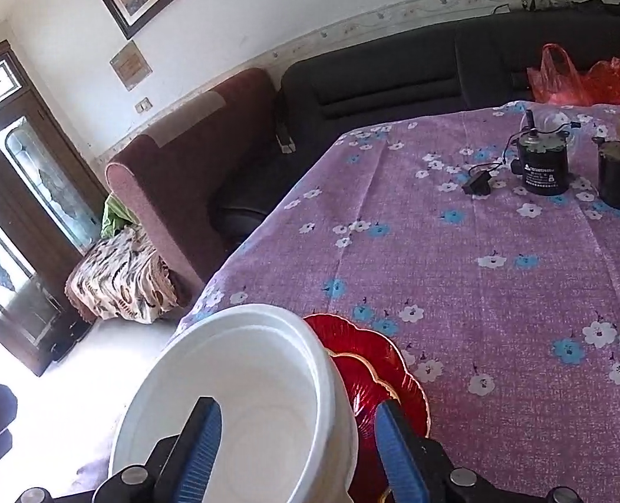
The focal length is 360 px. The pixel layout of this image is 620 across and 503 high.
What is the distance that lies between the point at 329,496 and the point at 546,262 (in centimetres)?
25.9

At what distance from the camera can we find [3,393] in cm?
9.6

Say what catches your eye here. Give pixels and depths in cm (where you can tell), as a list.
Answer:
- red plates (373,364): 21.5 cm
- red bag (573,76)

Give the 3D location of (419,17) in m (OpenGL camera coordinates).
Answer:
(0.482, 1.051, -1.304)

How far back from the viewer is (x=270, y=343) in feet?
0.595

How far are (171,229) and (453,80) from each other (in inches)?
47.85

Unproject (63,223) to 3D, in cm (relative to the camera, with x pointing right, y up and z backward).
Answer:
(-213.5, 33.2, -264.5)

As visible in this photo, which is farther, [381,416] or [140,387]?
[140,387]

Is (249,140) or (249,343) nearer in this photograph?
(249,343)

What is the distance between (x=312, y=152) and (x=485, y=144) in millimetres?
1182

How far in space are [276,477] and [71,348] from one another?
281.0cm

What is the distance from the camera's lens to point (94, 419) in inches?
59.56

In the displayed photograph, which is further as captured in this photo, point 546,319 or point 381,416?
point 546,319

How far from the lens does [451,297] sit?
0.914ft

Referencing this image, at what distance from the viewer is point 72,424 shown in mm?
1555

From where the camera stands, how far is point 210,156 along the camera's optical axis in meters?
1.421

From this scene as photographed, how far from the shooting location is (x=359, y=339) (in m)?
0.228

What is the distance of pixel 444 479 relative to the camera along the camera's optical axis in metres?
0.066
